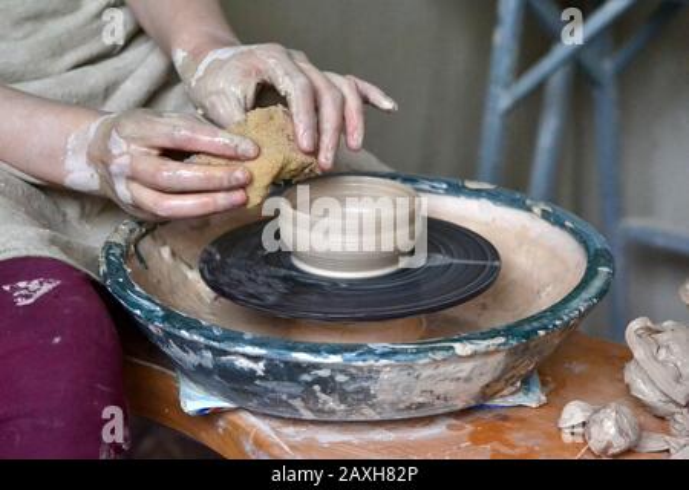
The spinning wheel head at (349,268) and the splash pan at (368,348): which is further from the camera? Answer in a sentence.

From the camera's viewpoint, the farther of the spinning wheel head at (349,268) and the splash pan at (368,348) is the spinning wheel head.

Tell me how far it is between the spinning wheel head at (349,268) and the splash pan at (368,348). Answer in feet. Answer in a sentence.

A straight line from the spinning wheel head at (349,268) to the splash pan at (368,348) would be 0.8 ft long.

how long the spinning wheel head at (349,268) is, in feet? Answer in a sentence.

The overall length of the spinning wheel head at (349,268) works out to 1.0 ft.

